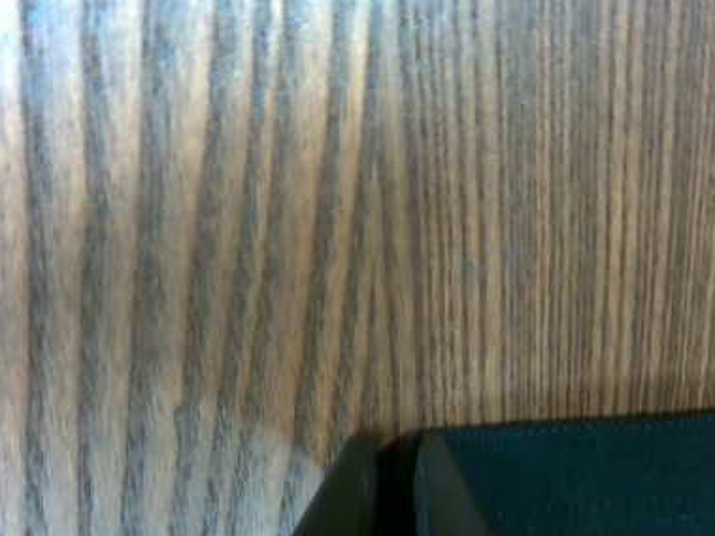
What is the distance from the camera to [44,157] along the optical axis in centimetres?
8.3

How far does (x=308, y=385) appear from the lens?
95mm

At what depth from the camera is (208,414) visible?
0.094 metres

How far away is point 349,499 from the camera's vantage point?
73 mm

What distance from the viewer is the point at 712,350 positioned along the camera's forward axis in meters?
0.101

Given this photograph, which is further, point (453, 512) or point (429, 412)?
point (429, 412)

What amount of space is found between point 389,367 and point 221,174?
0.125 ft

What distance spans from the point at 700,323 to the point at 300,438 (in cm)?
6.8

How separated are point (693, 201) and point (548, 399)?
39mm

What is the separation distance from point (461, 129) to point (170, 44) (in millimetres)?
41

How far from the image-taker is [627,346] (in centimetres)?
9.9

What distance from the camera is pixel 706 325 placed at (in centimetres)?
9.9

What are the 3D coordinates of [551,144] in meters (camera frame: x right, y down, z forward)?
(0.029, -0.018, 0.089)

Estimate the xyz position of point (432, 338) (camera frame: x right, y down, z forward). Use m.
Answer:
(0.012, 0.011, 0.095)

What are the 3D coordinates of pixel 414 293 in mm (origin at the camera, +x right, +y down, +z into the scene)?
(9, 4, 92)

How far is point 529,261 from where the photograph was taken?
9.3cm

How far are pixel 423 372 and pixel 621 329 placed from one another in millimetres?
33

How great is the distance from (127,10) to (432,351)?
0.209 feet

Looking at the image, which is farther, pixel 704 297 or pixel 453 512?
pixel 704 297

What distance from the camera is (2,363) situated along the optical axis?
89 millimetres

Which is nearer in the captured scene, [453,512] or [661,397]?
[453,512]
